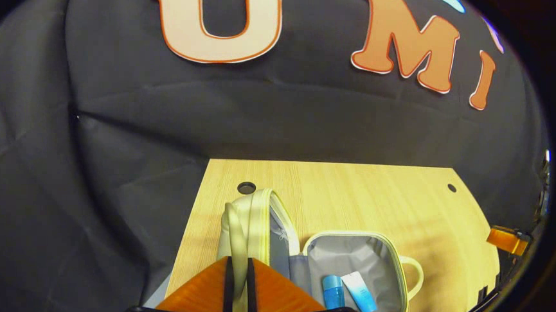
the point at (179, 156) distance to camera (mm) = 647
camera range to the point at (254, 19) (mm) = 375
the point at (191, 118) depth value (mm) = 555
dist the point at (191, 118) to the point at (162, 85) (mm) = 143
